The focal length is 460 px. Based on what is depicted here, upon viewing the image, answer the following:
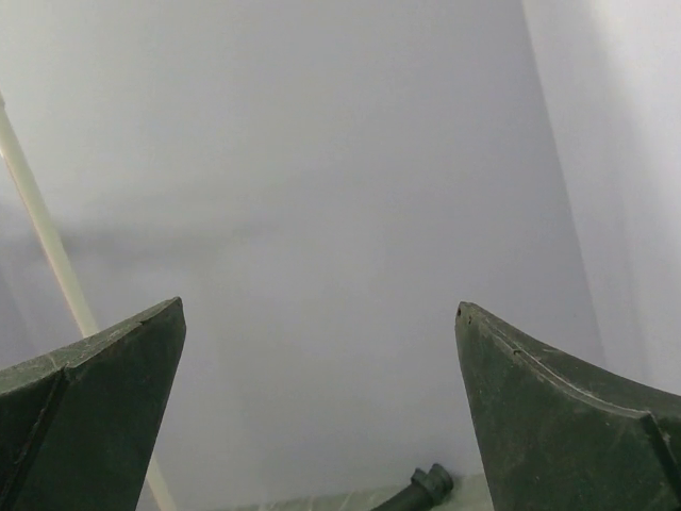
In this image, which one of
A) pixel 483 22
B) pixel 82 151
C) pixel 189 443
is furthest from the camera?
pixel 189 443

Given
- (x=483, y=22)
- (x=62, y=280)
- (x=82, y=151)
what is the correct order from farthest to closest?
(x=82, y=151)
(x=483, y=22)
(x=62, y=280)

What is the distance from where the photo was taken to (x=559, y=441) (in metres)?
0.08

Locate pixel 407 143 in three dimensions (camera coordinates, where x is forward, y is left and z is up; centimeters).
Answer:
(81.5, -11.7, 19.8)

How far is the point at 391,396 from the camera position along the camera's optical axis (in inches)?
36.03

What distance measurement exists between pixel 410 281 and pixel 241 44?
1.750 feet

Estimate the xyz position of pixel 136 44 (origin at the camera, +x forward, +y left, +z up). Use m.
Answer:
(0.870, 0.390, 0.404)

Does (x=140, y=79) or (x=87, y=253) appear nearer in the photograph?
(x=140, y=79)

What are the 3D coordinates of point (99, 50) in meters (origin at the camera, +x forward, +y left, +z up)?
(0.888, 0.472, 0.400)

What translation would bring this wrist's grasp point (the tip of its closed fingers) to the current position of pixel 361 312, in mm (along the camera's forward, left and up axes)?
(745, -47, -92)

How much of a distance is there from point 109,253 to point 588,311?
95.1 centimetres

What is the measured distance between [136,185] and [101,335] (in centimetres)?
91.3

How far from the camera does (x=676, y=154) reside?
41.9 centimetres

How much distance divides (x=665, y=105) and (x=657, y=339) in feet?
0.96

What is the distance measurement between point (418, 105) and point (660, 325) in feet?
1.60

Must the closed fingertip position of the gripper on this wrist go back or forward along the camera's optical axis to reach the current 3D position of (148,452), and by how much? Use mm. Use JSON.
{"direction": "back", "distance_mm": 28}

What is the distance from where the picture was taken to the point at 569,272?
2.640ft

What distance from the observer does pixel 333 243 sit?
2.877ft

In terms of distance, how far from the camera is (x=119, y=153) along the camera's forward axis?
0.92 metres

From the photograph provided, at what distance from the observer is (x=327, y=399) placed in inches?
37.15

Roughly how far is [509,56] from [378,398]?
2.179 feet

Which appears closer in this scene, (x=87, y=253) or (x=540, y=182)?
(x=540, y=182)

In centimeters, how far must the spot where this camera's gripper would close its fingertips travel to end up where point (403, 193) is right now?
70.7

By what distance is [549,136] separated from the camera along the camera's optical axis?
770 millimetres

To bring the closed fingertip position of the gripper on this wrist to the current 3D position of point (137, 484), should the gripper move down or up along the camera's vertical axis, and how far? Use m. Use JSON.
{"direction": "down", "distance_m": 0.039}

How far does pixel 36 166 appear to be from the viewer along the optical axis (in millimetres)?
969

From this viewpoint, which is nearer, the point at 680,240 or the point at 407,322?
the point at 680,240
